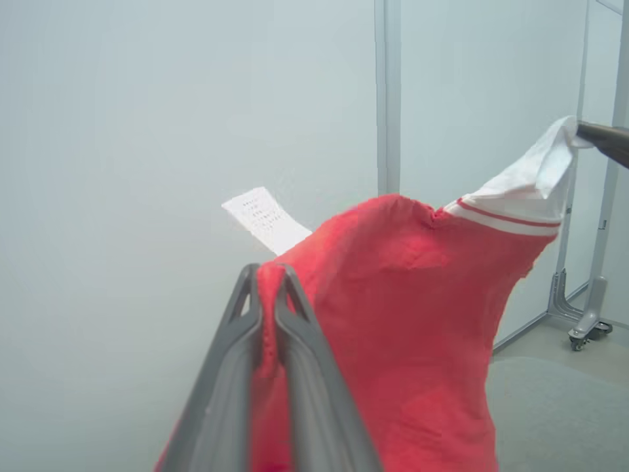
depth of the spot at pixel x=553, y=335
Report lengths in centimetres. Approximately 124.7 centimetres.
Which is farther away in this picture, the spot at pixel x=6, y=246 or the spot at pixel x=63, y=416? The spot at pixel x=63, y=416.
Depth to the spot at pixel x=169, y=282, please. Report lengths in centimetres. Approximately 42.7 centimetres.
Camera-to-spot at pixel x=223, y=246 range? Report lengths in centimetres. Approximately 46.8 centimetres.
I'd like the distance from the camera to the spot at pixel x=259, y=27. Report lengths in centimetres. Approximately 42.2 centimetres.
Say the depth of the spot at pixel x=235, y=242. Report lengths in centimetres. Approximately 48.1 centimetres.
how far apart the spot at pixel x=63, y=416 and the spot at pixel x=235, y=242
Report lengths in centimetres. Approximately 32.5 centimetres.
